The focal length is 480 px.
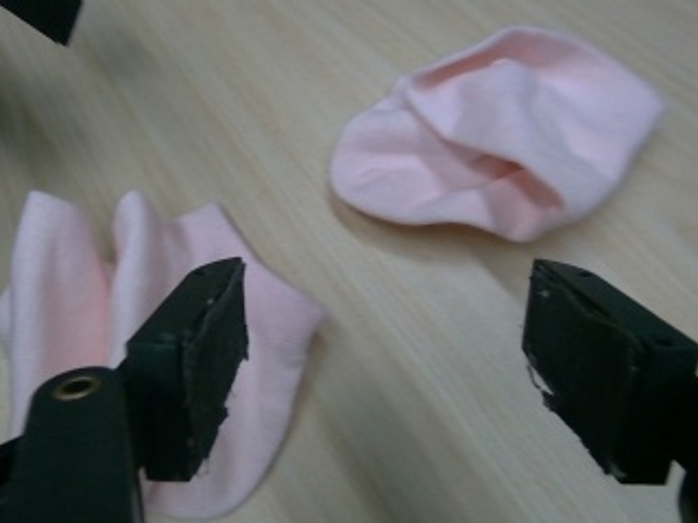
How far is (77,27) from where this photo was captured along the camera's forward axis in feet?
0.735

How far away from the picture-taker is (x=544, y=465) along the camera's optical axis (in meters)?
0.134

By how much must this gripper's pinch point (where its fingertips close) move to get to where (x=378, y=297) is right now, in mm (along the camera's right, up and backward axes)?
(2, -5, -45)

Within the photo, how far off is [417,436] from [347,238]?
0.069m

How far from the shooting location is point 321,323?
153 mm

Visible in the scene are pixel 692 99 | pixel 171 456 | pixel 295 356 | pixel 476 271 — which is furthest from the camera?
pixel 692 99

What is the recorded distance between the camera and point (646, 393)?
64mm

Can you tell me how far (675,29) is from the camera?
21.1 centimetres

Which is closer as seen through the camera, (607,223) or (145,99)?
(607,223)

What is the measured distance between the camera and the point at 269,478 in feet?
0.438

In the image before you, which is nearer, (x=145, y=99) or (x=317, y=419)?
(x=317, y=419)

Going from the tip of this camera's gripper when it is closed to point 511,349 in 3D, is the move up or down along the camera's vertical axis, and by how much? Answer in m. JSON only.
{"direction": "down", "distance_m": 0.021}

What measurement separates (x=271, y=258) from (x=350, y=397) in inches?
2.16

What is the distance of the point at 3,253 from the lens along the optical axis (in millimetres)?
169

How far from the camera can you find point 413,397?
0.468 feet

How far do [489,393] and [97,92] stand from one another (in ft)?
0.653

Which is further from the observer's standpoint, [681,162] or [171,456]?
[681,162]

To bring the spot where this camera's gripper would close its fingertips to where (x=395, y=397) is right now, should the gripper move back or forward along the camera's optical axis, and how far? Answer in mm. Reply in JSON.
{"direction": "forward", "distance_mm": 30}

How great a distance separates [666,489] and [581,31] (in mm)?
186

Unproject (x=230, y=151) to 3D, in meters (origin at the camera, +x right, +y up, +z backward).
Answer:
(-0.047, 0.044, -0.187)

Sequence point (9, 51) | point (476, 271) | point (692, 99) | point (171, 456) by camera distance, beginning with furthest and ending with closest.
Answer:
point (9, 51) > point (692, 99) > point (476, 271) > point (171, 456)

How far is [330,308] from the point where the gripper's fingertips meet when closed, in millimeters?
47

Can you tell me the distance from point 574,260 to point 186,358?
13.8 centimetres

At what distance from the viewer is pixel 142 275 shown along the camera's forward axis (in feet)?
0.495

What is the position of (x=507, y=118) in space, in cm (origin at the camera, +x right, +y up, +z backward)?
(5.1, 4.6, -15.3)

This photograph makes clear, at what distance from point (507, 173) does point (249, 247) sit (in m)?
0.090

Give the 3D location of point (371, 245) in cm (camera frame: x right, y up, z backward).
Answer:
(0.8, 0.6, -16.6)
